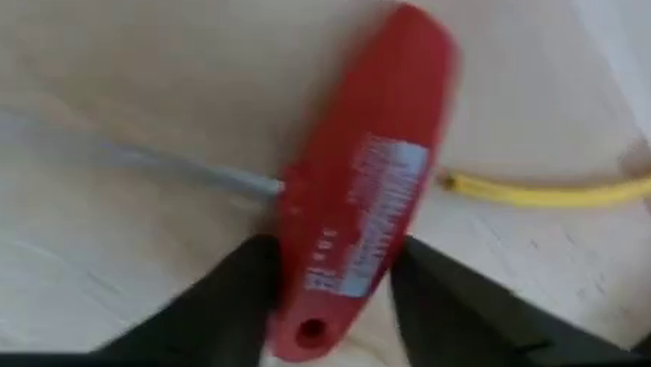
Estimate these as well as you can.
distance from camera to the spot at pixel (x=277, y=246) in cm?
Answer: 9.1 centimeters.
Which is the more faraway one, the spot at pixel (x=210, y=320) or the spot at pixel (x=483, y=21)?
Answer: The spot at pixel (x=483, y=21).
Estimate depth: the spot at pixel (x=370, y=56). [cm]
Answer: 7.9 centimeters.
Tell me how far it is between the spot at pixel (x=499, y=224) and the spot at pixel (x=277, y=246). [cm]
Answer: 5.2 centimeters.
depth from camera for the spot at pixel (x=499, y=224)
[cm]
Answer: 11.1 centimeters.
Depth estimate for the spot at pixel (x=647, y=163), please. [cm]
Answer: 11.9 centimeters.
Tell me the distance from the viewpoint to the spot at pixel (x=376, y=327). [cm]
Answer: 11.3 centimeters.
